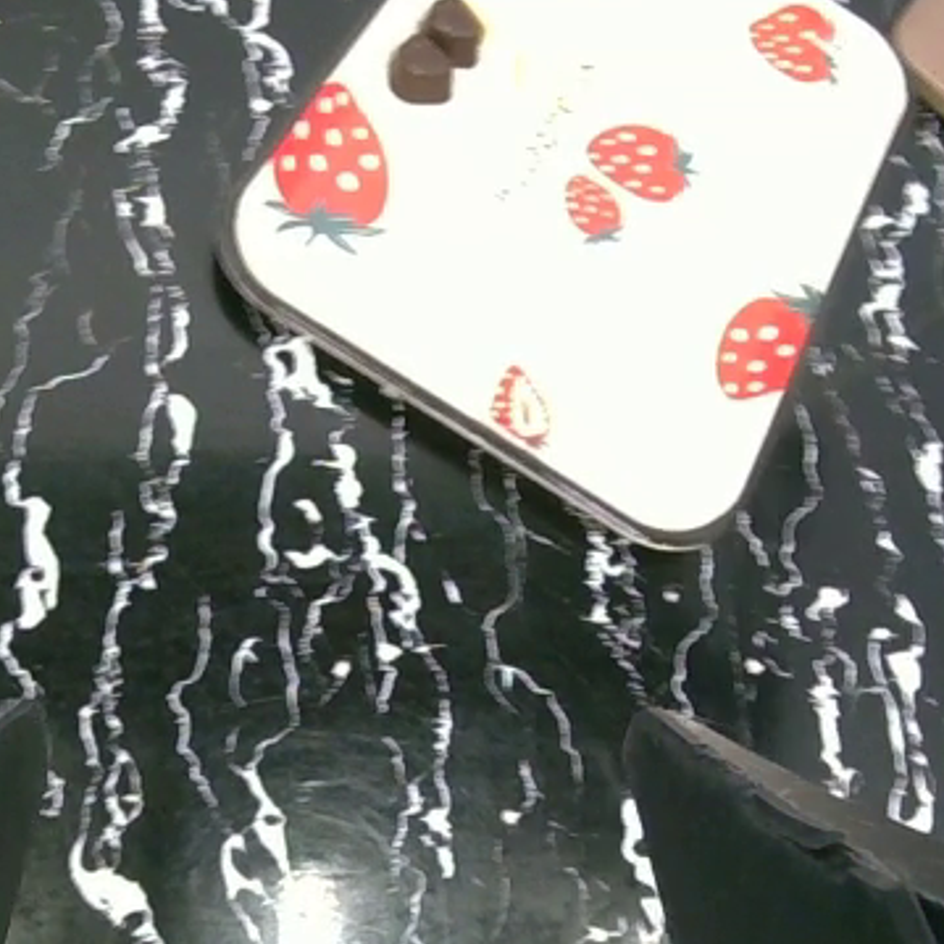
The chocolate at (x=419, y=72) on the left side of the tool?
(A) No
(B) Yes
(A) No
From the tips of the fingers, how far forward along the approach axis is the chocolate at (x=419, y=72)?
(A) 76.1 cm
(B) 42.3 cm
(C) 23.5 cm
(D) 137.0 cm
(B) 42.3 cm
